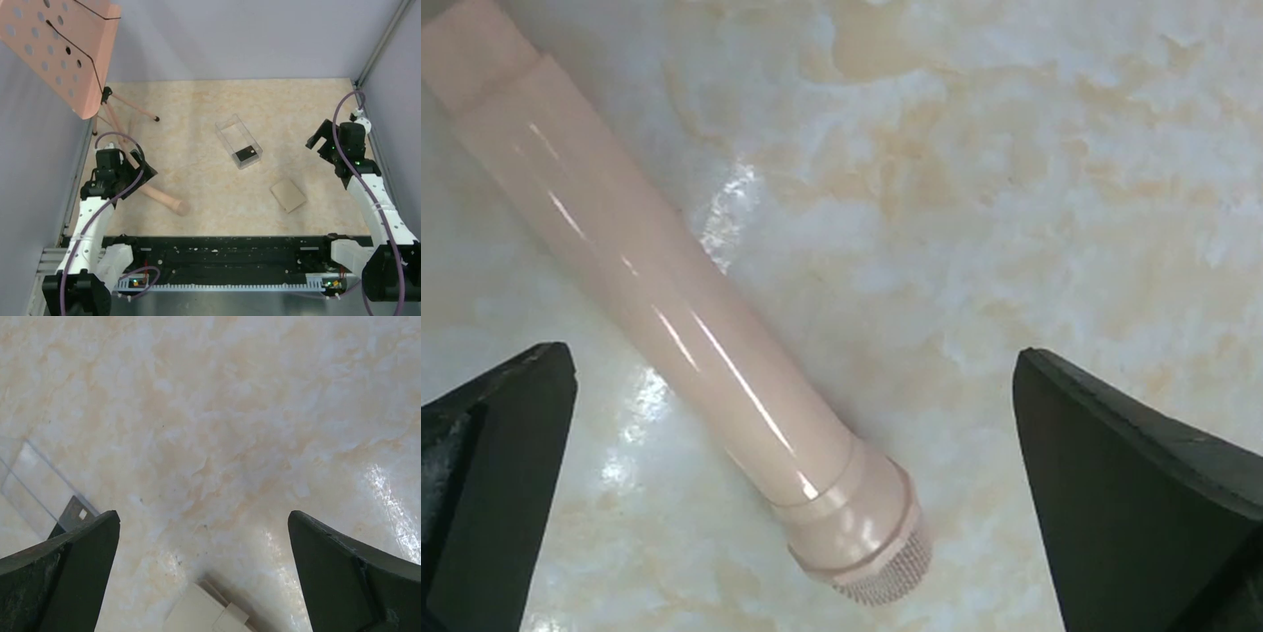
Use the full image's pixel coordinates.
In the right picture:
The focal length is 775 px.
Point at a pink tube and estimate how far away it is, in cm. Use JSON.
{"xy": [670, 316], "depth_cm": 20.9}
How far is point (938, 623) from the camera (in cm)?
35.0
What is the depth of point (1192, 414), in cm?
39.0
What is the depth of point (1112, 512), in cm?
10.3
